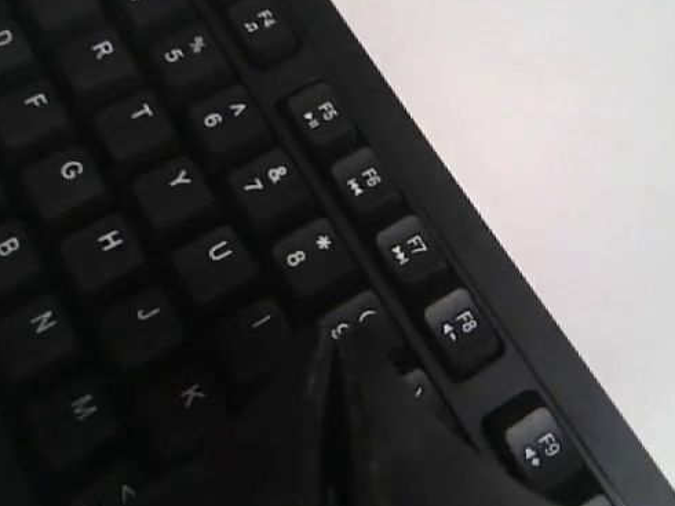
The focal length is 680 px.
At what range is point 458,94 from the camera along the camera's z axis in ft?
0.618

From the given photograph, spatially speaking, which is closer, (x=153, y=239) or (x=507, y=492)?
(x=507, y=492)

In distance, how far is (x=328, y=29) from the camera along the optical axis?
0.165 meters

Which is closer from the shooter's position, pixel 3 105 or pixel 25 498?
pixel 25 498

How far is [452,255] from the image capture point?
0.490ft

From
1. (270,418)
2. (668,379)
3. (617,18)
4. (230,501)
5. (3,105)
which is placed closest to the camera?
(230,501)

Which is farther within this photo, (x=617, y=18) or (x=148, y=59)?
(x=617, y=18)

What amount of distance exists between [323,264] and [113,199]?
4.8cm

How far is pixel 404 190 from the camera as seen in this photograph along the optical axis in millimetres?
153

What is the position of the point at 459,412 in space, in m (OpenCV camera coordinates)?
(0.025, 0.032, 0.140)

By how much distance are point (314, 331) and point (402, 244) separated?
40 millimetres

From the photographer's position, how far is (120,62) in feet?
0.511

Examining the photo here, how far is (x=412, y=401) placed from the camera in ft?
0.299

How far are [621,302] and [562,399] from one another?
0.046 metres

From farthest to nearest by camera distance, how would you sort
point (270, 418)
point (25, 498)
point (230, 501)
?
point (25, 498)
point (270, 418)
point (230, 501)

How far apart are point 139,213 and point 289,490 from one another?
0.094 metres

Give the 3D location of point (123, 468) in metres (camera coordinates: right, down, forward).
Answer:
(-0.041, 0.041, 0.132)

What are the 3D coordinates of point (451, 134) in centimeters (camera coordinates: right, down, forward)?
(3.1, -3.2, 18.5)

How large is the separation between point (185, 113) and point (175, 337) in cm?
5.1

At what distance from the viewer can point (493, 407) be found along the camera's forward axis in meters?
0.141

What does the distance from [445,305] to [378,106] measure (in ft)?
0.164

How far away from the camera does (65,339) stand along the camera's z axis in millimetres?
138

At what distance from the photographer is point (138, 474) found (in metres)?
0.132
